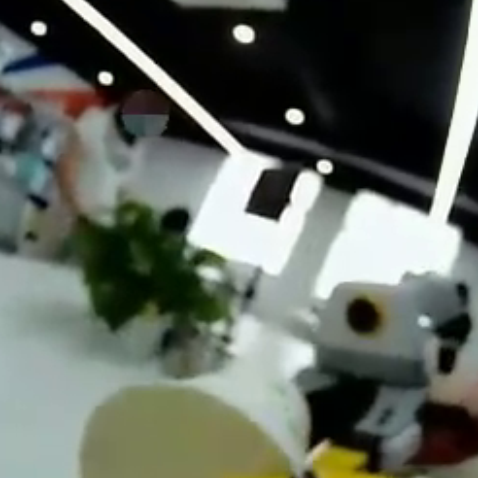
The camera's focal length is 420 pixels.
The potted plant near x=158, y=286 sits 30.5 inches from the camera.
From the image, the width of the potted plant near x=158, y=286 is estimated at 9.4 inches.
